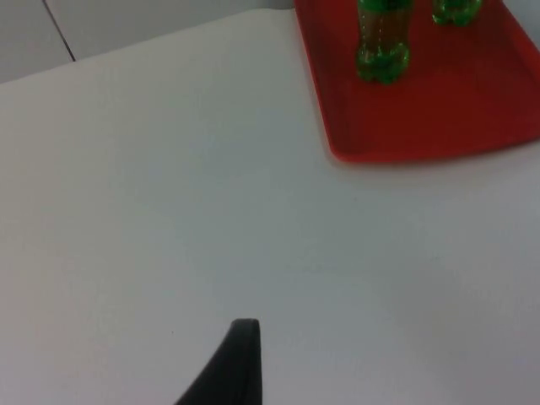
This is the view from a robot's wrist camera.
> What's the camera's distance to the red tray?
58.6 cm
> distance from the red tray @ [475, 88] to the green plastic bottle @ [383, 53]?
11.1 cm
